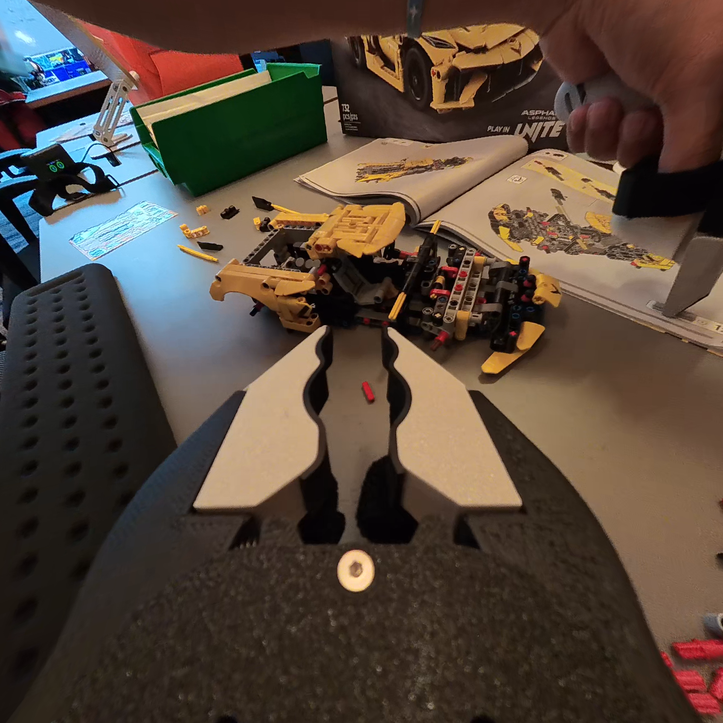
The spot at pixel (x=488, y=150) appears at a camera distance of 360 millimetres.
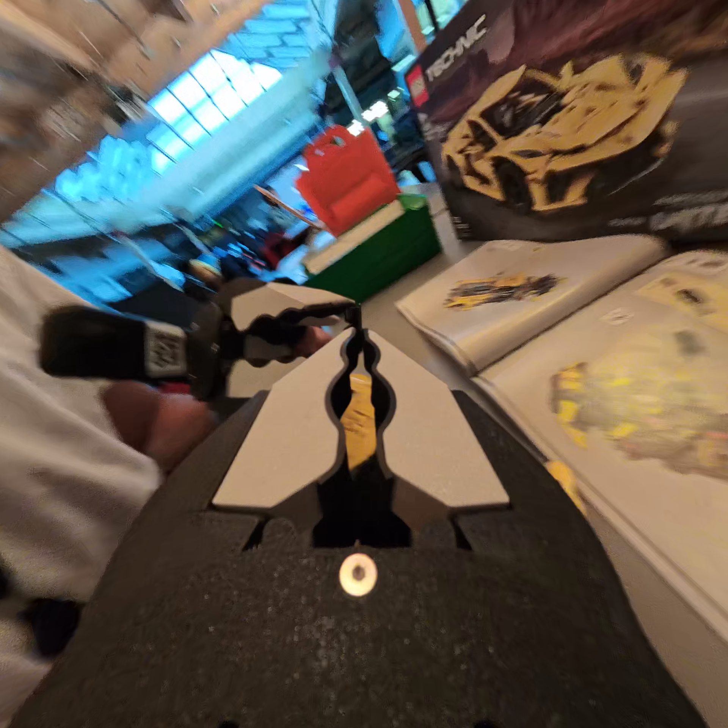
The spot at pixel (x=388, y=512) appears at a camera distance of 225 millimetres.
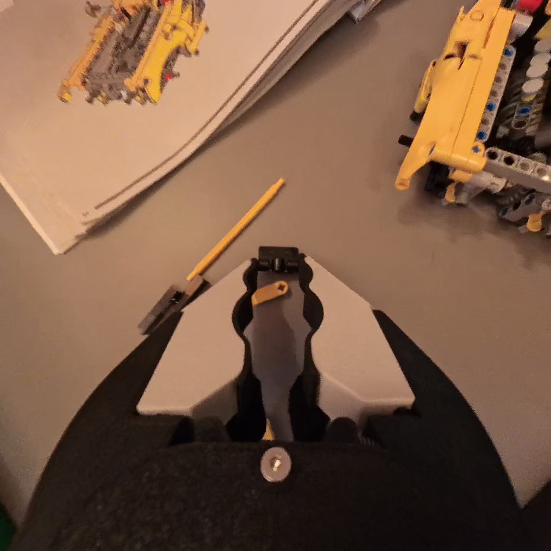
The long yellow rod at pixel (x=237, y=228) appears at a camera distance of 163 millimetres.
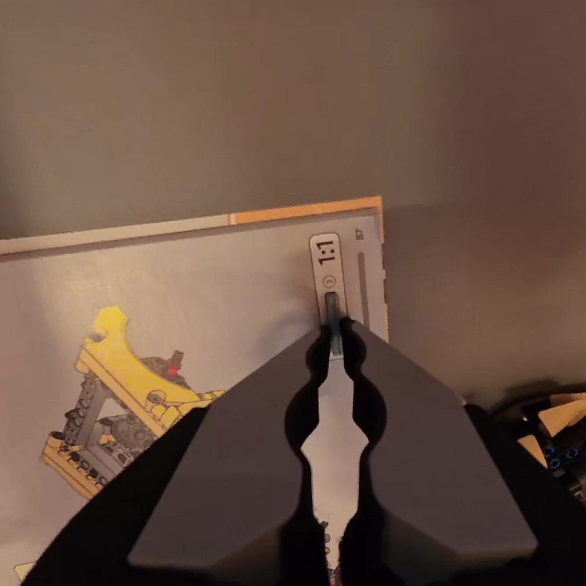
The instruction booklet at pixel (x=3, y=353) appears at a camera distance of 150 millimetres.
